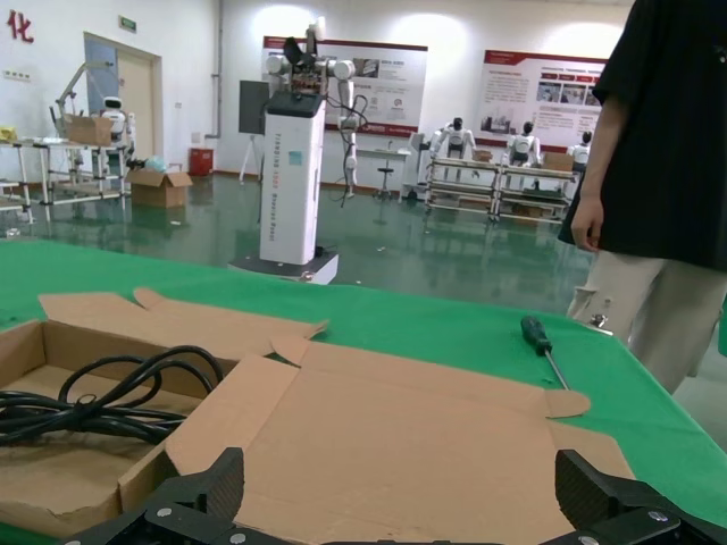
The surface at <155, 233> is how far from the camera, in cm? 394.7
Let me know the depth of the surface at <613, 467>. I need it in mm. 337
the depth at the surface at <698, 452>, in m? 0.443
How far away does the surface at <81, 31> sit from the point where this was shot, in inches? 199.3
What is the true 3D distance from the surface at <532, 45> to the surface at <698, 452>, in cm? 669.5
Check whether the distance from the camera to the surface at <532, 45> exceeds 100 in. Yes.
